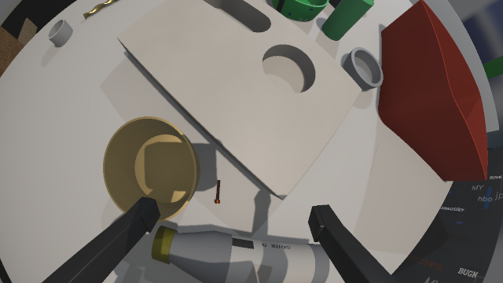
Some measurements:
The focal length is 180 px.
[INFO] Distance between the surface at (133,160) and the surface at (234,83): 10.7 cm
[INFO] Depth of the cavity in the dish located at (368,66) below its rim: 1.5 cm
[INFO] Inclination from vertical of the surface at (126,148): 5°
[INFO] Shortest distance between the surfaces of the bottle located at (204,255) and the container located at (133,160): 1.2 cm
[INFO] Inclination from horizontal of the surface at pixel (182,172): 0°
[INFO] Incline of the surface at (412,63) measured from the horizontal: 90°
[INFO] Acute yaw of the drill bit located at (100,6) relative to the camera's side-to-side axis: 26°
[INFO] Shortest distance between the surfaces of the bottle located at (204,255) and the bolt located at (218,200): 2.3 cm
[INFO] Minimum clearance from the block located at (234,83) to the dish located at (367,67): 2.7 cm
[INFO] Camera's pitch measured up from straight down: 12°
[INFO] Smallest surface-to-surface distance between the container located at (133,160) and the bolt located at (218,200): 1.6 cm
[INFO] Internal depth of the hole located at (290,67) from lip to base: 2.0 cm
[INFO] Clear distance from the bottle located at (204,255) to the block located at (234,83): 3.7 cm
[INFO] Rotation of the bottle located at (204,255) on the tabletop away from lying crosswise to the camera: 14°
